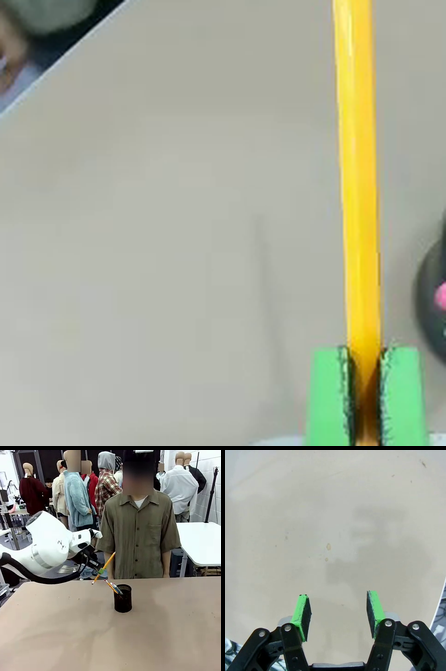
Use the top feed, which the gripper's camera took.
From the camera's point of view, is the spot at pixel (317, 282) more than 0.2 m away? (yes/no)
yes
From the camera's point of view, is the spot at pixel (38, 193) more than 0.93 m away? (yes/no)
no
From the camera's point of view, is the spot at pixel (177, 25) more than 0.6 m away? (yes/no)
no
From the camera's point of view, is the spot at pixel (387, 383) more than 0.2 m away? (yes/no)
no
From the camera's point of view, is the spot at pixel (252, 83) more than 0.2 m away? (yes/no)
yes
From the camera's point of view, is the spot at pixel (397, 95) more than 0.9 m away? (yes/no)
no
